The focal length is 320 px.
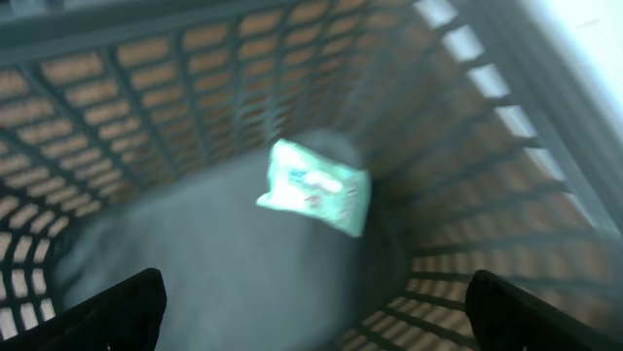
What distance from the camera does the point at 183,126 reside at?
0.30m

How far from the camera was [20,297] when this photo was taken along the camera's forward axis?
0.25m

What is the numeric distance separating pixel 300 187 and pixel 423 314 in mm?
188

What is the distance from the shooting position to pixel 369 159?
1.349 feet

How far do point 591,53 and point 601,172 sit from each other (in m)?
0.34

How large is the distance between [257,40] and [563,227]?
0.27 meters

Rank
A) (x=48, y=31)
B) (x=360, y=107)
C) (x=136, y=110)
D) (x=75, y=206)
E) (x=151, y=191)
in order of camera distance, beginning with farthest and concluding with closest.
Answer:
(x=360, y=107), (x=151, y=191), (x=75, y=206), (x=136, y=110), (x=48, y=31)

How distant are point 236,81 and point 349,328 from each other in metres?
0.29

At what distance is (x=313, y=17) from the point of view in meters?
0.27

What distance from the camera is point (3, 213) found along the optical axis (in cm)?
24.8

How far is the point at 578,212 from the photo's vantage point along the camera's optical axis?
213 millimetres

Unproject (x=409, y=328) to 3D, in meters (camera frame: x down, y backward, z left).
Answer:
(0.144, -0.299, -0.091)

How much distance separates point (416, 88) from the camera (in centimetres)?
31.0

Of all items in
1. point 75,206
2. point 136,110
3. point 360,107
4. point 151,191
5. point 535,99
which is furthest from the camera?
point 360,107

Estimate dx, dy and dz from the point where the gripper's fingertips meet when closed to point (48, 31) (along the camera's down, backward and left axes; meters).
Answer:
(-0.110, -0.069, 0.139)

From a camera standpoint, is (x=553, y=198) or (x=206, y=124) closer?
(x=553, y=198)

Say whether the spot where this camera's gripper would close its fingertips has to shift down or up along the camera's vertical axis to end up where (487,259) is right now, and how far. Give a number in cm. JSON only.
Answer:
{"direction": "down", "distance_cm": 4.5}

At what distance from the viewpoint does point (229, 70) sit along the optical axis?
0.896ft

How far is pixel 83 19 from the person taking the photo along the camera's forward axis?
0.17 m

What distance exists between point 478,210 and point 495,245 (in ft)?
0.11

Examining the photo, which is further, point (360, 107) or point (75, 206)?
point (360, 107)

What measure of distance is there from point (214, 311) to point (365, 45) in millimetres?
320

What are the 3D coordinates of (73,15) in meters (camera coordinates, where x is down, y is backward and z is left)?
(-0.085, -0.165, 0.127)

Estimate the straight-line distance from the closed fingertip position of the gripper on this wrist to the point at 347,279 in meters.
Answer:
0.29

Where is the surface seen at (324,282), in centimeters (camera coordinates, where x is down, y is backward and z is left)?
(12.1, -36.1, -1.2)

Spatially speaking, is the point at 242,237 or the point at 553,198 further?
the point at 242,237

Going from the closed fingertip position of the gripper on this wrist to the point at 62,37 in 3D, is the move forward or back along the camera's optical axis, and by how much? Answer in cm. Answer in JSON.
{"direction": "forward", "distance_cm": 7.6}
